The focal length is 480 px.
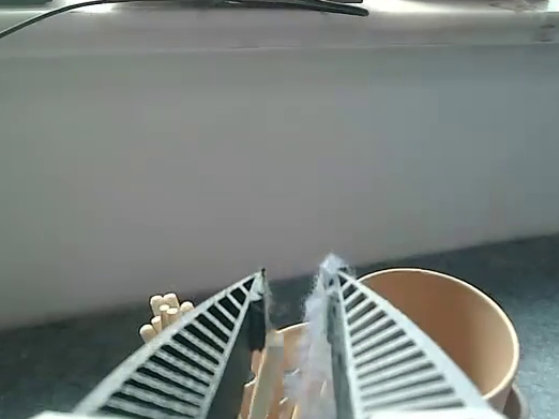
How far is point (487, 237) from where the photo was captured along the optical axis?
56.5 cm

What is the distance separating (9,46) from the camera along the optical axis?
0.992ft

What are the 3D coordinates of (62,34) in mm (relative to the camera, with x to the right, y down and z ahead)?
(-137, -110, 307)

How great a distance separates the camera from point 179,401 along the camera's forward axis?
8.7cm

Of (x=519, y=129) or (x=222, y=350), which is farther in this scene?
(x=519, y=129)

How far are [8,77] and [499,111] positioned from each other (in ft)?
1.367

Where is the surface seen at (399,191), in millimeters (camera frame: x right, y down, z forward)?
(123, -19, 491)

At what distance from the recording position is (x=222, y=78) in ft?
1.207

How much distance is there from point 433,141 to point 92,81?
306 mm

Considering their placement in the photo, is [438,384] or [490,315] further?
[490,315]

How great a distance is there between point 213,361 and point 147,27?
0.902 feet

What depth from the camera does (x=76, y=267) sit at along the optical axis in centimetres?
43.2

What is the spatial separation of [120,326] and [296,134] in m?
0.238

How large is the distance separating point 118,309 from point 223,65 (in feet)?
0.837

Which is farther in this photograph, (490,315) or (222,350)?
(490,315)

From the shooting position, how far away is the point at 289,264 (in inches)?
19.83

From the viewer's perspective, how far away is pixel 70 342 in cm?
43.2

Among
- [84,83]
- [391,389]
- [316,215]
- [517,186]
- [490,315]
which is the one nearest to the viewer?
[391,389]

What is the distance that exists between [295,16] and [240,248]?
0.737ft

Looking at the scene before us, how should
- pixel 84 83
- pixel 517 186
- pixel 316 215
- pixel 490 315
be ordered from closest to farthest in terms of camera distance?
1. pixel 490 315
2. pixel 84 83
3. pixel 316 215
4. pixel 517 186

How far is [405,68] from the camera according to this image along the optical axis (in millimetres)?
406

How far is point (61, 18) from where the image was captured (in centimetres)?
30.1

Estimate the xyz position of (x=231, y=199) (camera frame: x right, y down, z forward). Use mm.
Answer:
(-44, -9, 442)
